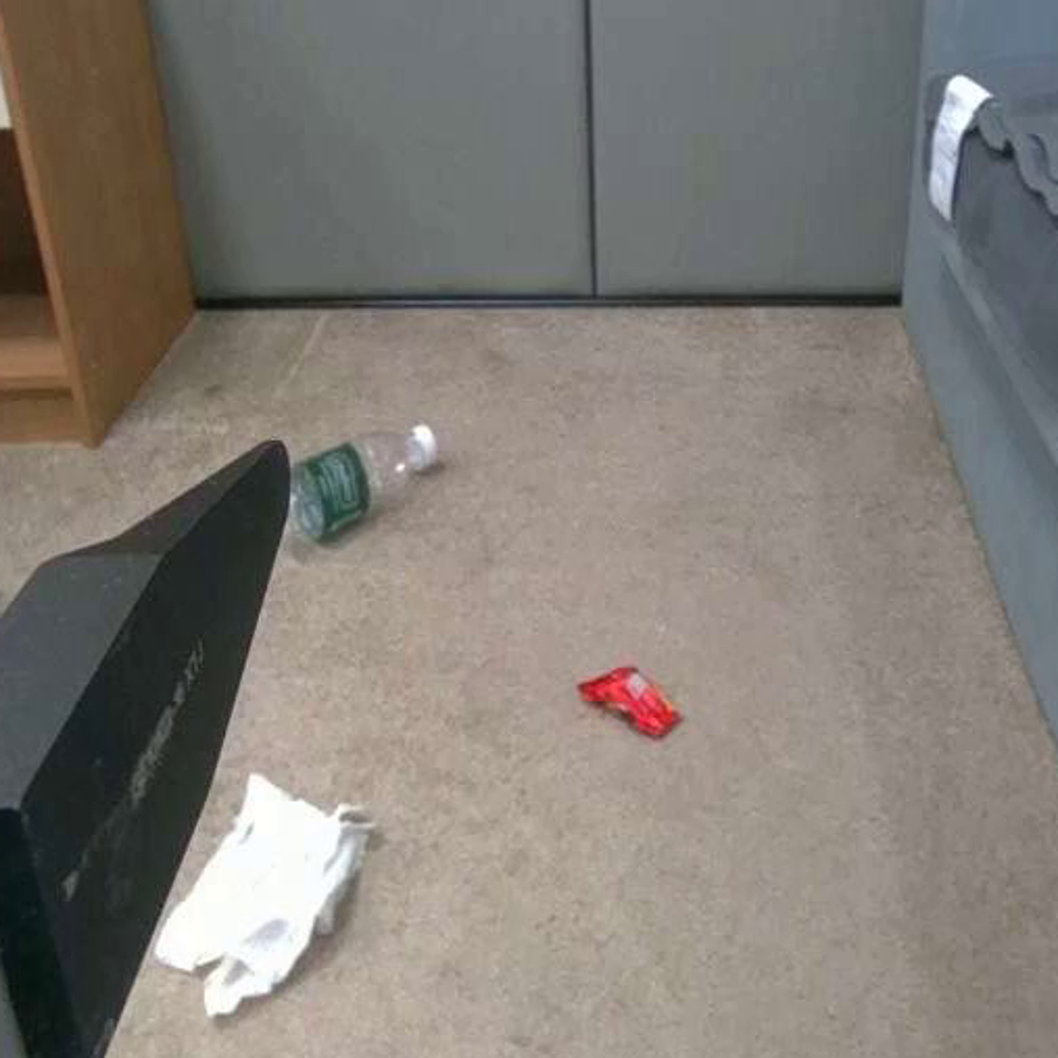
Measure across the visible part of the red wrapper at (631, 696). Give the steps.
Physical size ≈ 7.1 cm
Opposite edges: (597, 676), (676, 722)
Size in the image = √((676 − 597)² + (722 − 676)²) = 91 px
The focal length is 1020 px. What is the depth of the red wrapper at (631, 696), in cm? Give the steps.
Distance from the camera = focal length × physical size ÷ size in the image = 1020 × 7.1 ÷ 91 = 79.6 cm
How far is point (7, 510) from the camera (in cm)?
101.7
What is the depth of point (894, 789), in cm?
72.7
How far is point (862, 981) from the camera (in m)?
0.619
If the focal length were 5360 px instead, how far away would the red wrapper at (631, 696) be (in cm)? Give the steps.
Distance from the camera = focal length × physical size ÷ size in the image = 5360 × 7.1 ÷ 91 = 418.2 cm
